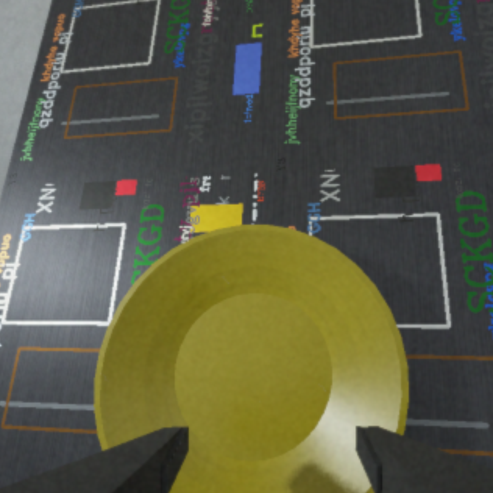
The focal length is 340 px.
Q1. Which way, and how far, should the hand shift sideways to be centered on the plate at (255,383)?
A1. left by 0.9 centimeters

Q2. What direction, left or right, puts the gripper in line with the surface at (381,97)?
A2. right

Q3. is it lined up with the surface at (142,404) within 5 centimeters or not
Yes or no?
A3. no

Q4. If the hand keeps moving straight where it points, how far until the fingertips are level with the plate?
A4. 3.7 centimeters

Q5. Tell me how much farther the gripper must advance to line up with the surface at (142,404).
A5. 3.5 centimeters

